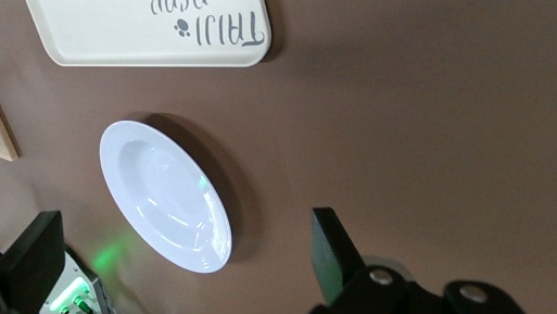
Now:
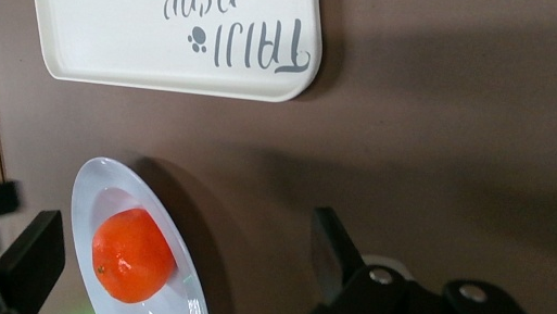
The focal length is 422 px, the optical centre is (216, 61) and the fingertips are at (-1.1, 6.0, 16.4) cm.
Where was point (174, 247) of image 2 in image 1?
[191, 171]
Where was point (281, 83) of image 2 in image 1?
[248, 53]
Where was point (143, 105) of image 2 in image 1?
[145, 79]
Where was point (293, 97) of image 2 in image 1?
[258, 62]
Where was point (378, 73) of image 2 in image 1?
[307, 41]
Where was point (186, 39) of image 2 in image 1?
[173, 28]
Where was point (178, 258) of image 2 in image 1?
[196, 178]
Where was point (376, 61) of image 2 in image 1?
[306, 34]
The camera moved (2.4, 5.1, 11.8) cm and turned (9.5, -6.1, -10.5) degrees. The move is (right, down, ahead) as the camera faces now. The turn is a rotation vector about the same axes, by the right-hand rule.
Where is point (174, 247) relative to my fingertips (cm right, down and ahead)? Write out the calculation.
Same point in image 1: (191, 171)
Lens distortion: small
Without the rotation = (191, 171) rotated by (-9.5, 6.1, 10.5) degrees = (208, 246)
Parallax in x = 208 - 174 = 34 px
Pixels from centre = 208 - 216 = -8 px
Depth = (focal length * move right - pixels from centre * move ahead) / parallax = (422 * 2.4 - (-8) * 11.8) / 34 = (1012.8 - (-94.4)) / 34 = 1107.2 / 34 = 32.6 cm
Right of the camera = (x - centre x) * depth / focal length = (174 - 216) * 32.6 / 422 = -3.2 cm
Down from the camera = (y - centre y) * depth / focal length = (247 - 61) * 32.6 / 422 = 14.4 cm
From the fingertips = (right, down, depth) - fingertips = (-3.2, 14.4, 32.6) - (-1.1, 6.0, 16.4) = (-2.1, 8.4, 16.2) cm
Between the fingers? no
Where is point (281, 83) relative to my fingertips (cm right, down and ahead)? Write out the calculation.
Same point in image 1: (248, 53)
Lens distortion: small
Without the rotation = (248, 53) rotated by (-9.5, 6.1, 10.5) degrees = (289, 134)
Parallax in y = 134 - 83 = 51 px
Pixels from centre = 134 - 61 = 73 px
Depth = (focal length * move down - pixels from centre * move ahead) / parallax = (422 * 5.1 - 73 * 11.8) / 51 = (2152.2 - 861.4) / 51 = 1290.8 / 51 = 25.3 cm
Right of the camera = (x - centre x) * depth / focal length = (281 - 216) * 25.3 / 422 = 3.9 cm
Down from the camera = (y - centre y) * depth / focal length = (83 - 61) * 25.3 / 422 = 1.3 cm
From the fingertips = (right, down, depth) - fingertips = (3.9, 1.3, 25.3) - (-1.1, 6.0, 16.4) = (5.0, -4.7, 8.9) cm
Between the fingers? no
